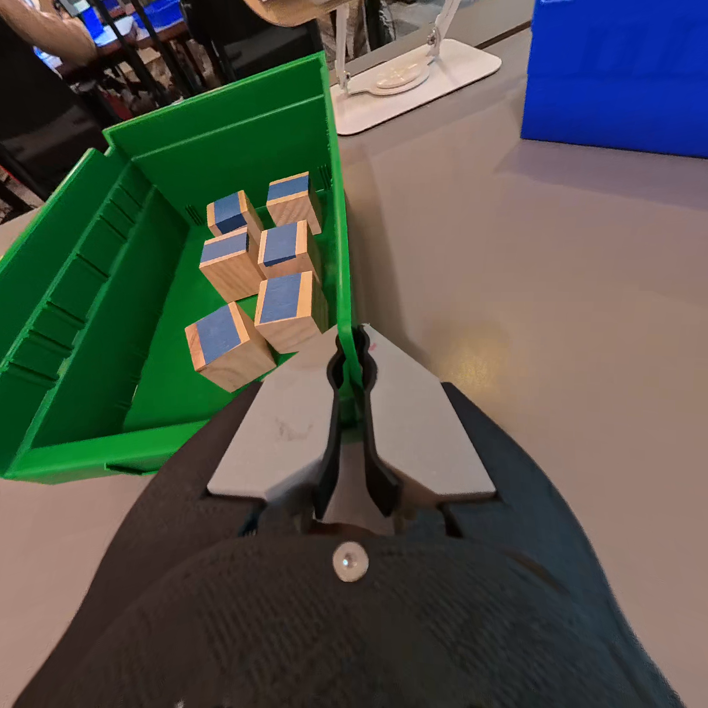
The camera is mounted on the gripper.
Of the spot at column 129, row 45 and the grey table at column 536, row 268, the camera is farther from the spot at column 129, row 45.
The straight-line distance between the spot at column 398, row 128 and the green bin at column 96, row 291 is 0.358 m.
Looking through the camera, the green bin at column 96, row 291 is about 0.222 m away.
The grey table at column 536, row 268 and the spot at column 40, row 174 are 2.331 m apart.
